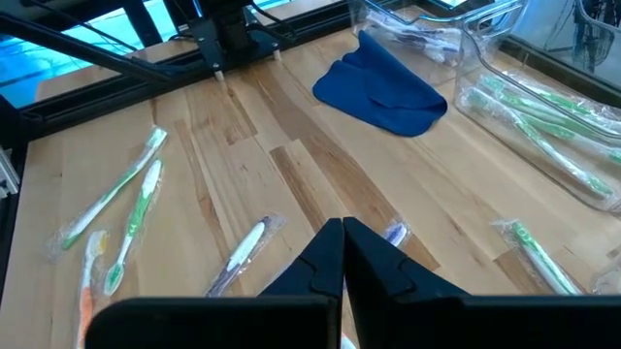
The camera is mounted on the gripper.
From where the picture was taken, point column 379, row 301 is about 2.5 inches away.
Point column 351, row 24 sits 23.3 inches from the camera.
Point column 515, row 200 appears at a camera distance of 13.0 inches.
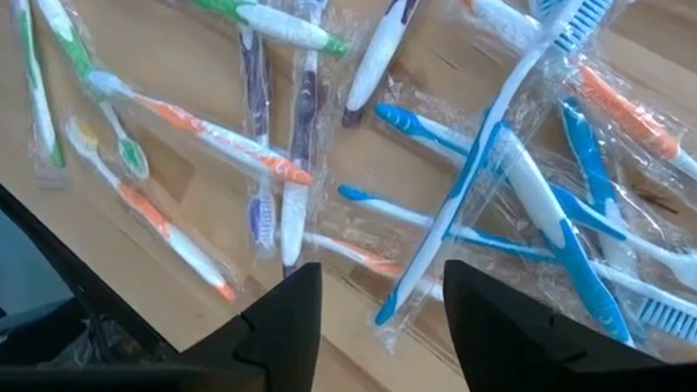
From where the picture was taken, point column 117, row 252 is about 12.4 inches away.
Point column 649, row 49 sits 6.9 inches from the camera.
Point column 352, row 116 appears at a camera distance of 8.8 inches.
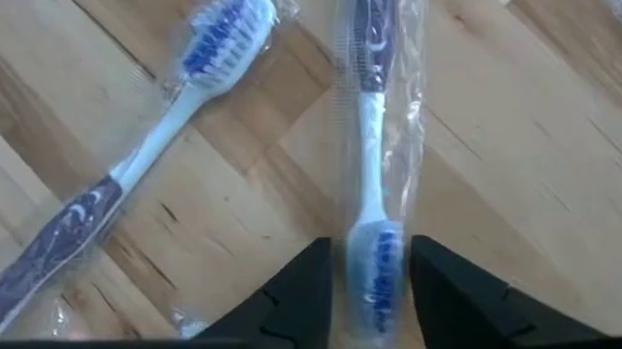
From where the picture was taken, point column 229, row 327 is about 2.4 inches away.
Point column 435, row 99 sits 4.4 inches from the camera.
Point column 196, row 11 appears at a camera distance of 4.8 inches.
